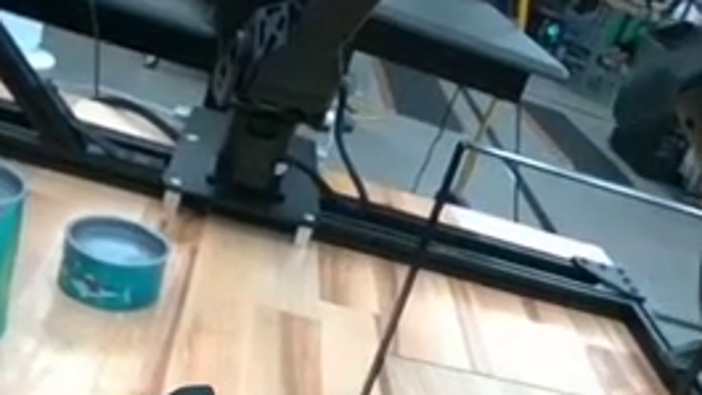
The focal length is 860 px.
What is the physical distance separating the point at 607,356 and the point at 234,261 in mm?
317

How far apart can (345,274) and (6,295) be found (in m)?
0.279

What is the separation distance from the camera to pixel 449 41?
3.619ft

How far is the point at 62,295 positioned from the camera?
21.38 inches

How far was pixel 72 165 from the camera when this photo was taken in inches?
27.69

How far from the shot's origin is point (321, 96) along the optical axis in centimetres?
67.0

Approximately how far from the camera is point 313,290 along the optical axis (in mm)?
649

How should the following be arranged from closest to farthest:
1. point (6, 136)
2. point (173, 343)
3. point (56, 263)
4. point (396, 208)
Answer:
point (173, 343) → point (56, 263) → point (6, 136) → point (396, 208)

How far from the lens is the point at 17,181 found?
470mm

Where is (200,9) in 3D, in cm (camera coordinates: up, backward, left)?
(22.2, -107.3, 17.7)

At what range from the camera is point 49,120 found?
2.305ft

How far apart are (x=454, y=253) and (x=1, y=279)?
40.4cm

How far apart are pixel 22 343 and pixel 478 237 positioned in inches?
17.45

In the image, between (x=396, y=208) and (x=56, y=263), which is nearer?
(x=56, y=263)

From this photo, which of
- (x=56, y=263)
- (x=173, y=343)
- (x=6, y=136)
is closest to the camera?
(x=173, y=343)

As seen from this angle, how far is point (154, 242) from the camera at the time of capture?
57.9cm

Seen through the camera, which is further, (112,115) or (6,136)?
(112,115)

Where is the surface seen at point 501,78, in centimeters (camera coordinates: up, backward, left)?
(15.3, -112.3, -19.9)

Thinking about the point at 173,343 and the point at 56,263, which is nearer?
the point at 173,343

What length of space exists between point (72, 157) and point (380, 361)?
338 mm

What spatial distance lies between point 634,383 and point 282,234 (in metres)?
0.312

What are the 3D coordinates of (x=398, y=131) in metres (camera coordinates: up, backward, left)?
(0.246, -3.316, -0.190)

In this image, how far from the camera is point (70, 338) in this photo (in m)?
0.504
